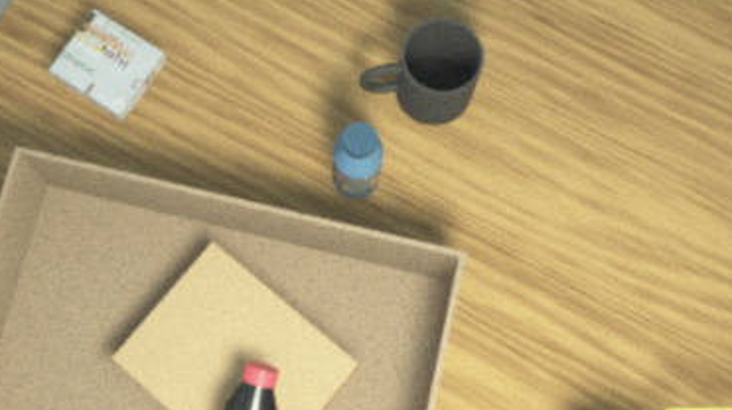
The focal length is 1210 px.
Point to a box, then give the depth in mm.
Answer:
(107,66), 1162 mm

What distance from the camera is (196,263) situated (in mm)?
1104

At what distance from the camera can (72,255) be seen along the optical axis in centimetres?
114.2

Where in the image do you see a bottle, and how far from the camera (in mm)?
[358,160], 1064 mm

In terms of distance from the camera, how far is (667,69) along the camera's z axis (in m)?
1.210

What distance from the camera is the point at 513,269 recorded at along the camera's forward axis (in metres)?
1.159

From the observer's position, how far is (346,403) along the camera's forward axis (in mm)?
1121

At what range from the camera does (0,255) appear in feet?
3.477

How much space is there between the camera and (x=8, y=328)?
1.123m

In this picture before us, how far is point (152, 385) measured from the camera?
107.7cm
